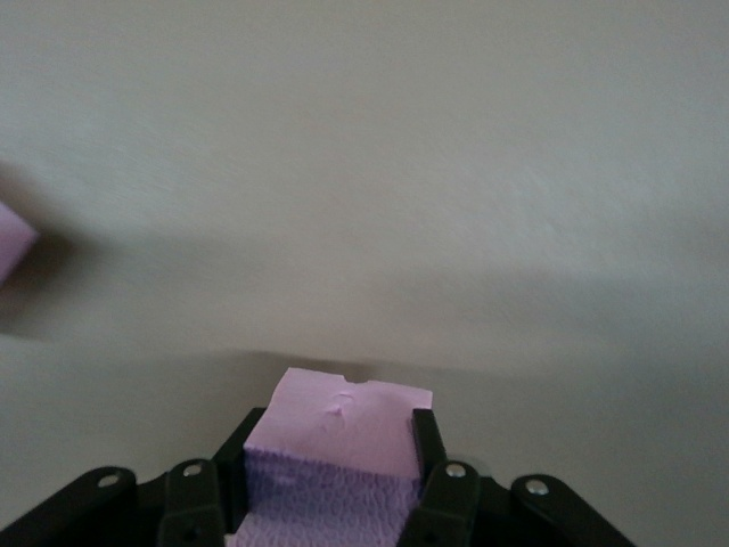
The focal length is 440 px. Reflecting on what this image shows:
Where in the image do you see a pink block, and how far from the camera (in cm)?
[337, 438], 13.8 cm

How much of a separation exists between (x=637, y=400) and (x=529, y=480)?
0.582 feet

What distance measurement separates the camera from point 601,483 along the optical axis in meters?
0.249

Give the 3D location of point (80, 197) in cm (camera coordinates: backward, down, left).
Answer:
(-21.4, -4.0, 14.1)

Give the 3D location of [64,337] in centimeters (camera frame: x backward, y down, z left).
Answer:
(-22.0, 3.0, 15.3)

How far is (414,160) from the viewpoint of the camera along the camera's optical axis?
0.224 m

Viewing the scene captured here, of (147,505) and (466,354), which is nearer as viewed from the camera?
(147,505)

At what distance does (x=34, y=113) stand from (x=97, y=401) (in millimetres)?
144

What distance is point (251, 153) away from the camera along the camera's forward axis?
218 mm

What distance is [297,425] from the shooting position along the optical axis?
0.466 feet

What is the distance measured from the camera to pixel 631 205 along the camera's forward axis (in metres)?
0.234

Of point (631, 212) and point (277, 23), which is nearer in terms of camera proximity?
point (277, 23)

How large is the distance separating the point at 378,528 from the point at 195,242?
6.22 inches

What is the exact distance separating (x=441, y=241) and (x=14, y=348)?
8.75 inches

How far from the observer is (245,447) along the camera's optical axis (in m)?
0.129

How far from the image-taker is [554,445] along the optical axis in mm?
245

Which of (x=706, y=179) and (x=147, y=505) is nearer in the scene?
(x=147, y=505)

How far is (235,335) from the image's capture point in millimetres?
227
